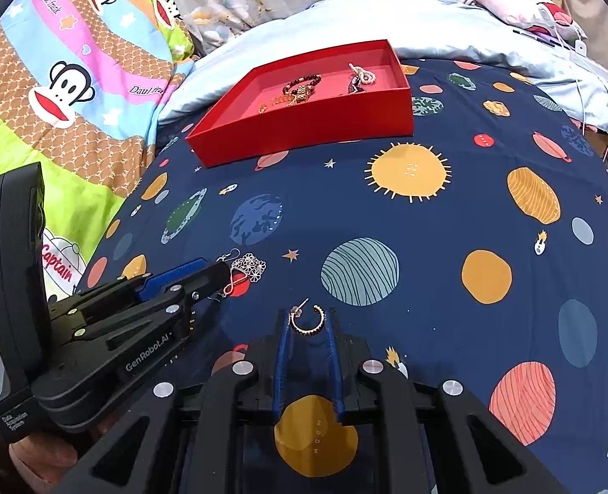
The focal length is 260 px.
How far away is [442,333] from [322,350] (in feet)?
0.23

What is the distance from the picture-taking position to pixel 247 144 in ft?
0.85

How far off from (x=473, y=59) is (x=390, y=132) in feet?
1.02

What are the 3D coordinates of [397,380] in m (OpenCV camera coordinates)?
(0.029, 0.041, 0.069)

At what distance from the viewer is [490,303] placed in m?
0.12

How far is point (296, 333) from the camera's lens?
151mm

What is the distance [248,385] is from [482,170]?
217mm

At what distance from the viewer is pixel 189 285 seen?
0.15 m

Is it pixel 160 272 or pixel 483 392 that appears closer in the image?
pixel 483 392

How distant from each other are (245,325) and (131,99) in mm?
712

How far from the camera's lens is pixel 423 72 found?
0.29m

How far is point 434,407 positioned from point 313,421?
3.14 inches

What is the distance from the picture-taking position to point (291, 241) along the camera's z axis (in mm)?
192

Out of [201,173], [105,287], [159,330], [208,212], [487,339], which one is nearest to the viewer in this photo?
[159,330]

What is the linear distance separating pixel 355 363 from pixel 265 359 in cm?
3.2

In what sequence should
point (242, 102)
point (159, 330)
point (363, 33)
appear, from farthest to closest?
1. point (363, 33)
2. point (242, 102)
3. point (159, 330)

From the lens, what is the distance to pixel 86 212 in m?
0.36

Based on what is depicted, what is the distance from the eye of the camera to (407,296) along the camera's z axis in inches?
5.54

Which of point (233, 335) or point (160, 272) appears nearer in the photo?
point (233, 335)

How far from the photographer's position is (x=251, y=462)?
111mm

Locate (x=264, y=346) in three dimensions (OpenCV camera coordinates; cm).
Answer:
(-1.5, 3.8, 9.3)

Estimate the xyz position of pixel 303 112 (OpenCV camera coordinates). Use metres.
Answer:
(-0.001, -0.123, 0.217)

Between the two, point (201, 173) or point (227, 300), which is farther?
point (201, 173)
